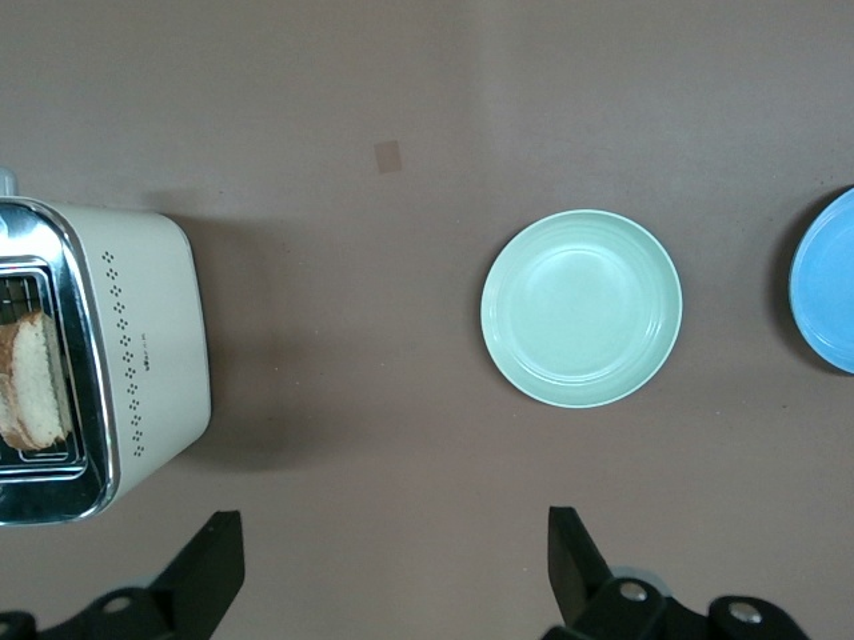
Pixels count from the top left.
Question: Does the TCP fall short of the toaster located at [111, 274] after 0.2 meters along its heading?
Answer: yes

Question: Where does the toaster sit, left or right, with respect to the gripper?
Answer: In this image, the toaster sits on the gripper's left.

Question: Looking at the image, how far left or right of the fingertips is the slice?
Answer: The TCP must translate sideways to align with the slice, by 0.266 meters left.

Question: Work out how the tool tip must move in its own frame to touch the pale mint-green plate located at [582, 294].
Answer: In the end effector's own frame, reaching the pale mint-green plate located at [582, 294] takes a move of 0.164 meters right, 0.062 meters up and 0.372 meters forward.

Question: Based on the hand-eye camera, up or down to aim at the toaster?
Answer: As shown by the wrist cam, the gripper reaches the toaster in aim by moving up.

